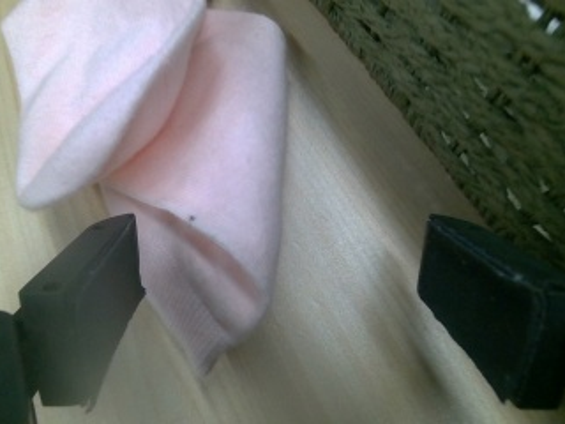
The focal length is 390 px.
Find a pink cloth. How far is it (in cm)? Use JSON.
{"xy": [150, 75], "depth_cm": 9.8}
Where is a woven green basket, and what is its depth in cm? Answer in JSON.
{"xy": [497, 69], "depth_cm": 8.8}
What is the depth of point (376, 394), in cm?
10.7
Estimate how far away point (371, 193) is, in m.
0.126
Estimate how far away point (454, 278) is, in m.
0.079
